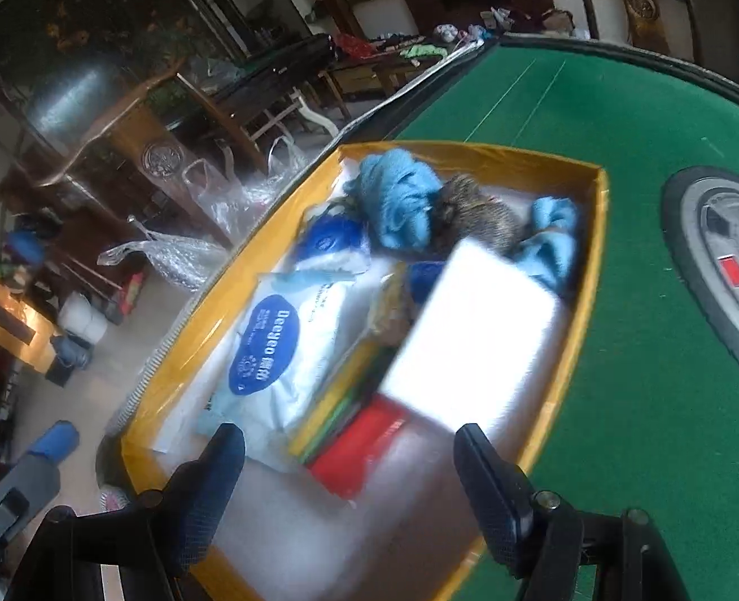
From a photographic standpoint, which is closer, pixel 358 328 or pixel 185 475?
pixel 185 475

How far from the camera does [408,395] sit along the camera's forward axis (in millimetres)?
143

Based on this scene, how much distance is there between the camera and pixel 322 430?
16.2 centimetres

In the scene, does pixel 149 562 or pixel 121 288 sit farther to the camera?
pixel 121 288

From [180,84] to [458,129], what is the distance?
2.254 feet

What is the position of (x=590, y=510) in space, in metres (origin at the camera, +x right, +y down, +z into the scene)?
(0.102, 0.089, 0.111)

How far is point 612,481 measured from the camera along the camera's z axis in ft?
0.376

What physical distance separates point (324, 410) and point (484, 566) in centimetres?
11.0

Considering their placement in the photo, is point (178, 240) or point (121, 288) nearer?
point (178, 240)

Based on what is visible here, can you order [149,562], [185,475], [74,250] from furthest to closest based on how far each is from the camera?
[74,250] > [185,475] > [149,562]

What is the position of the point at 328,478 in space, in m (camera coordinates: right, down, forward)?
(-0.018, 0.082, 0.145)

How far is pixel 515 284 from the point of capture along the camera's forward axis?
0.146 meters

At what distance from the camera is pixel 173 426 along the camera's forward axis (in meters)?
0.205

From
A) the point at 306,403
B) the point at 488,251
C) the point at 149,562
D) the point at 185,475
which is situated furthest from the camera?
the point at 306,403

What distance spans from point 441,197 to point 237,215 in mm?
560

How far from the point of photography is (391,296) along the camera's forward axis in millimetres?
178

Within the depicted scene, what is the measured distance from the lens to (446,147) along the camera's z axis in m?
0.230

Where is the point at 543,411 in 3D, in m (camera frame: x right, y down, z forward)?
(0.066, 0.039, 0.113)

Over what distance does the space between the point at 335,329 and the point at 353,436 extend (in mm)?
69

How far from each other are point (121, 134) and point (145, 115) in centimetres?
7.4

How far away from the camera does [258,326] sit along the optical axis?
0.703 ft

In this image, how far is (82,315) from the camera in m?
1.910
